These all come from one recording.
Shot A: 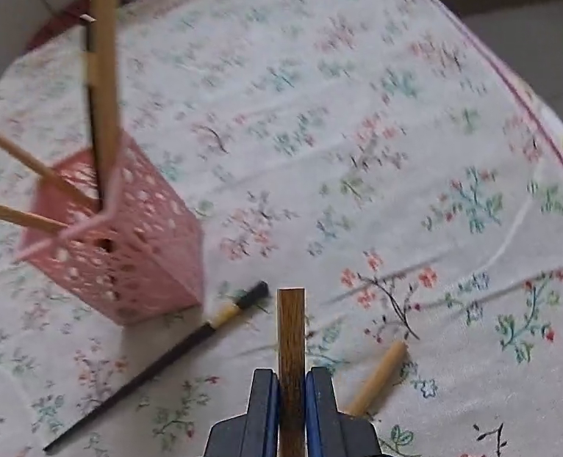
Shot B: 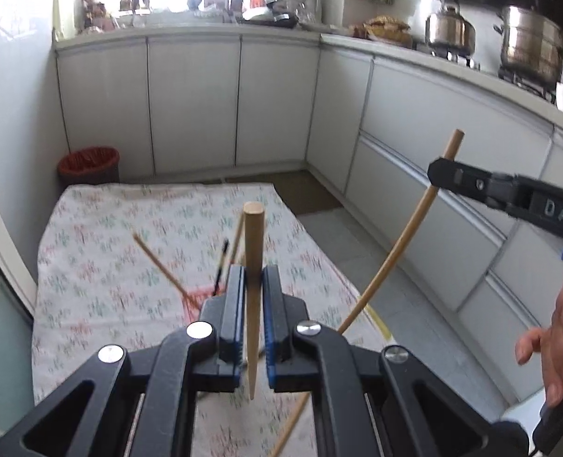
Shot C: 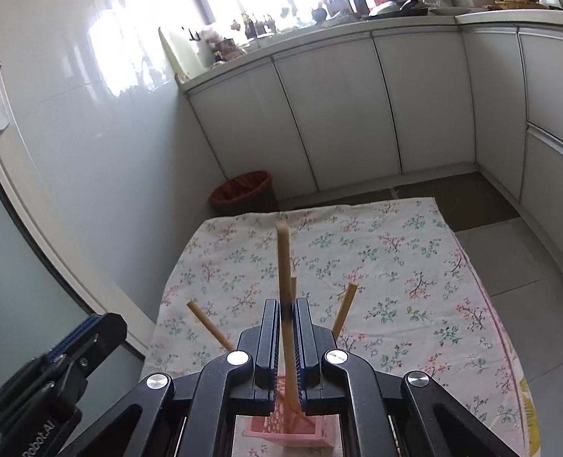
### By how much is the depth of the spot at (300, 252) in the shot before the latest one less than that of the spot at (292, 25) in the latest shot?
56.5cm

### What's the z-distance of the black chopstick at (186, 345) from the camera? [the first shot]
26.3cm

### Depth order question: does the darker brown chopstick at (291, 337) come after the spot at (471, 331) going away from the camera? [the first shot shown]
No

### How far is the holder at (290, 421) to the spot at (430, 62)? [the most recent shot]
116.5cm

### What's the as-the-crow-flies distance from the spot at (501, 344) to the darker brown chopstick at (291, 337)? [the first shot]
14.0cm

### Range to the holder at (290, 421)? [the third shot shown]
19.8cm

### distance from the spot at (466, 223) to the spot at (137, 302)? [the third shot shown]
111.4cm

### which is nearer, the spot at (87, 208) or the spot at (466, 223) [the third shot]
The spot at (87, 208)

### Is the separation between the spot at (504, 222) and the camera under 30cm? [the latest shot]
No

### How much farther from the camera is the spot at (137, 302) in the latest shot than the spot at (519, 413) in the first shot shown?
39.6cm

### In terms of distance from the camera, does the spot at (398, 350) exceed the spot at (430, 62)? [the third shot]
No

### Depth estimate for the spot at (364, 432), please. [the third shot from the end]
8.9cm

